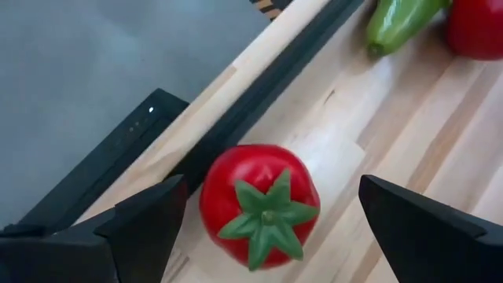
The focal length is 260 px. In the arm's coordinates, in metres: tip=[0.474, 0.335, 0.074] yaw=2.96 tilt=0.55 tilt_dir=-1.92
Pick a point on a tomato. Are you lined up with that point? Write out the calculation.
Tomato: pixel (259, 202)
Where the gripper would land: (273, 188)
Offset right in the picture ~ -0.006 m
Offset up in the picture ~ -0.006 m
Picture right, in the arm's axes = (cos(yaw), sin(yaw)) = (cos(2.96), sin(2.96)) = (-0.984, 0.181)
Picture up, in the arm's axes = (-sin(yaw), cos(yaw)) = (-0.181, -0.984)
Move = offset right * picture right + offset up * picture up = -0.006 * (-0.984, 0.181) + (-0.006) * (-0.181, -0.984) = (0.007, 0.005) m
Goal = tip + move = (0.474, 0.335) + (0.007, 0.005) = (0.481, 0.340) m
Length of the move = sqrt(0.007**2 + 0.005**2) = 0.009 m
Lined up (within 0.02 m)? 0.009 < 0.02, so yes
